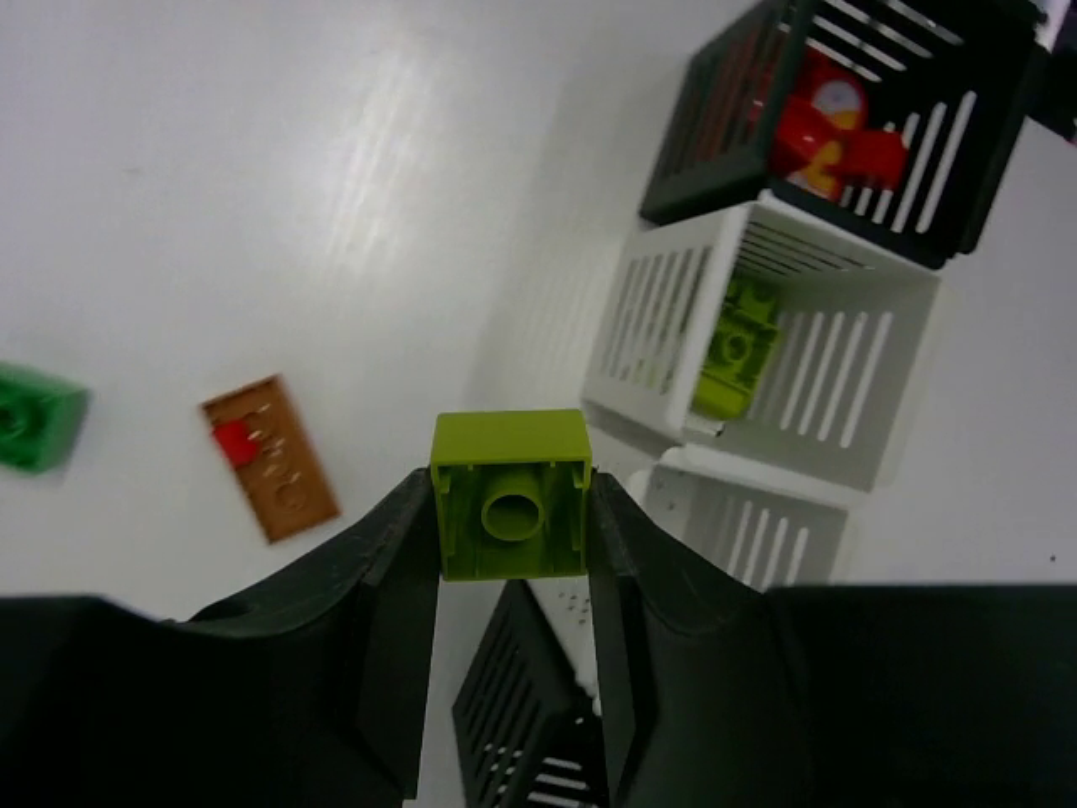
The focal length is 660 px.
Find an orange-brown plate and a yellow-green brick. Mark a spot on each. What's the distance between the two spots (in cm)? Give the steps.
Orange-brown plate: at (270, 458), depth: about 26.4 cm
Yellow-green brick: at (512, 499), depth: about 14.5 cm
Offset in the image plane: about 10.3 cm
Depth offset = 26.4 - 14.5 = 11.9 cm
Total distance = sqrt(offset in the image plane^2 + depth offset^2) = sqrt(10.3^2 + 11.9^2) = 15.7 cm
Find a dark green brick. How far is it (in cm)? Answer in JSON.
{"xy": [34, 419], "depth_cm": 23.5}
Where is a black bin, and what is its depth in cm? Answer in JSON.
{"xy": [943, 152], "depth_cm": 23.0}
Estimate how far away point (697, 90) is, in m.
0.264
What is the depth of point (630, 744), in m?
0.076
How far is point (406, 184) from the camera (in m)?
0.270
